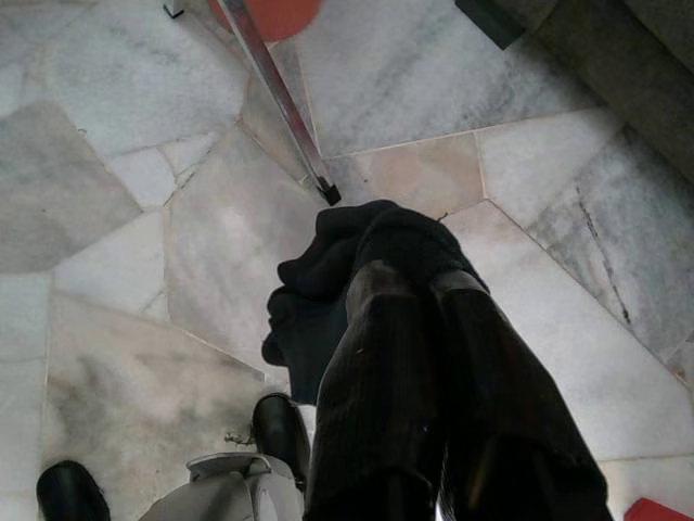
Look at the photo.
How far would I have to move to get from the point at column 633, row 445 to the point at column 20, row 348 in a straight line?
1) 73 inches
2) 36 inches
2
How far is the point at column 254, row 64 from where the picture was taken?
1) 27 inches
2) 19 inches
2
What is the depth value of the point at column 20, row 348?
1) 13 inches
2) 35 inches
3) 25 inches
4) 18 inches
3
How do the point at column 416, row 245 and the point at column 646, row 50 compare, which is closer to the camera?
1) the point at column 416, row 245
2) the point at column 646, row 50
1
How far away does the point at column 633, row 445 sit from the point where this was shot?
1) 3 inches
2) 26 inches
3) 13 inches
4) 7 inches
2
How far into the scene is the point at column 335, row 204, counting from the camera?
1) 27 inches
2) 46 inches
1
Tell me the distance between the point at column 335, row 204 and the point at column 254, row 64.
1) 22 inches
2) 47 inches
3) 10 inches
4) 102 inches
3
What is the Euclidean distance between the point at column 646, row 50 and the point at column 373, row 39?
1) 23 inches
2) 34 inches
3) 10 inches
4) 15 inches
4
